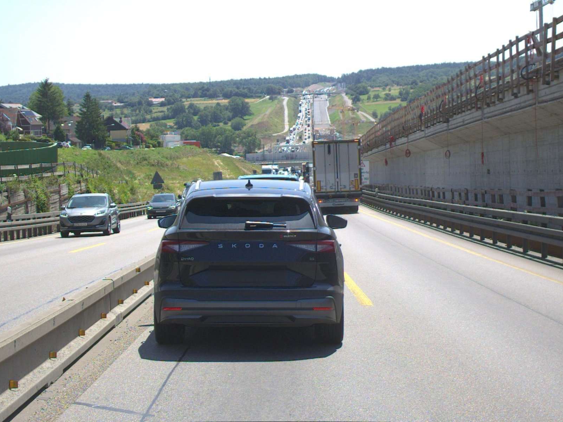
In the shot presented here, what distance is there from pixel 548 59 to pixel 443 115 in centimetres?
2592

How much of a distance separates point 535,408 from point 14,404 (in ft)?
11.7

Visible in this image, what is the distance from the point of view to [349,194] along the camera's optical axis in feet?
212

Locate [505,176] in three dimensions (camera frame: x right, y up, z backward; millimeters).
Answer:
(9460, 1476, -50919)

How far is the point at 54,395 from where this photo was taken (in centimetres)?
895

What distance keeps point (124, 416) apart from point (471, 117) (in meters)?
46.1

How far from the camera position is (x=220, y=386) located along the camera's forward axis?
919 centimetres

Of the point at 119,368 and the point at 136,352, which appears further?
the point at 136,352

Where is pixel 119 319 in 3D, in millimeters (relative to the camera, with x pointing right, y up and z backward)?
(-1743, -1160, -12949)

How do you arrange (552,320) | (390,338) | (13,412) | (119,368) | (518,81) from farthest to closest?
(518,81)
(552,320)
(390,338)
(119,368)
(13,412)

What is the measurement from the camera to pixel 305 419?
7970mm

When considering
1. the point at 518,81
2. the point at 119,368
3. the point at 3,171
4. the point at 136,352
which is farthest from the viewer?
the point at 3,171

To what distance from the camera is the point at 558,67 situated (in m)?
35.4

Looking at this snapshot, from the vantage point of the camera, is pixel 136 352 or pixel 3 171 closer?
pixel 136 352

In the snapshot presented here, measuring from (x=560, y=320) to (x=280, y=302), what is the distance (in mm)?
4705

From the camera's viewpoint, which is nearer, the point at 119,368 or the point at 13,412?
the point at 13,412

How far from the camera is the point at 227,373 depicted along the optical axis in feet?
32.9

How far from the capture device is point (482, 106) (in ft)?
160

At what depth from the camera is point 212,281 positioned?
415 inches

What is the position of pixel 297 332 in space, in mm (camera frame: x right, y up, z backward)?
(142, -1077, -10771)

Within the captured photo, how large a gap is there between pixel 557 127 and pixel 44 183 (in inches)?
912

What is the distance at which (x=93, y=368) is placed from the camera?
1027 centimetres

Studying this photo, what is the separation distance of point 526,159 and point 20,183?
1985cm
